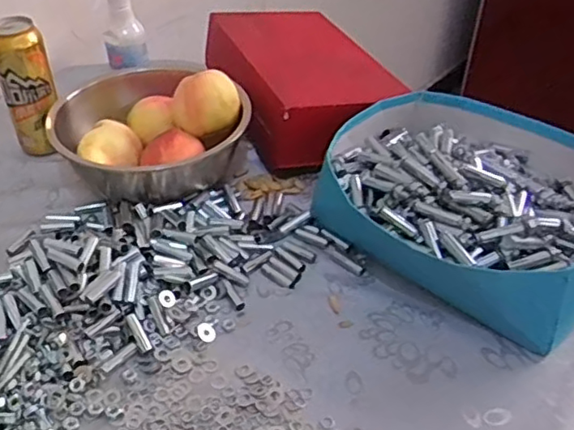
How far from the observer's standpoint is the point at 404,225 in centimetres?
58.4

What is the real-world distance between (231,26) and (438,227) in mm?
467

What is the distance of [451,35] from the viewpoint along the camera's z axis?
2.261 metres

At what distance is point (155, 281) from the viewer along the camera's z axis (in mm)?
577

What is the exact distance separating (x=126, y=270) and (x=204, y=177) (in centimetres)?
17.6

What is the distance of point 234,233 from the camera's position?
66.9 cm

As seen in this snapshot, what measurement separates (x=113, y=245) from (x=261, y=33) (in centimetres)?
40.9

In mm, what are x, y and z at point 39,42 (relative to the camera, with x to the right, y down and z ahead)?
(-302, -210, 726)

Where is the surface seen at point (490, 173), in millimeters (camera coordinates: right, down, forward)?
(191, -38, 599)

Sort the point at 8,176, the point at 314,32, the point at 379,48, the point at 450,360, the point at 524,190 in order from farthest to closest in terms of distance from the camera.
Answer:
1. the point at 379,48
2. the point at 314,32
3. the point at 8,176
4. the point at 524,190
5. the point at 450,360

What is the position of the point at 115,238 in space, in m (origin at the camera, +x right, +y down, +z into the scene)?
(-0.176, 0.024, 0.605)

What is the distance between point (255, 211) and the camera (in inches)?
27.12

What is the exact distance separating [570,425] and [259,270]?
312 mm

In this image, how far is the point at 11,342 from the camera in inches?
20.23

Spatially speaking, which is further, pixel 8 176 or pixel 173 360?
pixel 8 176

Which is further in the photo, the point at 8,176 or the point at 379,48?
the point at 379,48

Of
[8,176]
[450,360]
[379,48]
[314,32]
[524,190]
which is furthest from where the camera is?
[379,48]

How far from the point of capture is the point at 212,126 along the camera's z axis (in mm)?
714

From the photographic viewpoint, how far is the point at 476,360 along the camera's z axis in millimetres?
557

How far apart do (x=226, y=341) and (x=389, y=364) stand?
0.497 ft

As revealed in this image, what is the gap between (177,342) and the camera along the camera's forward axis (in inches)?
21.78

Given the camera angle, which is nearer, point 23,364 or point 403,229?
point 23,364
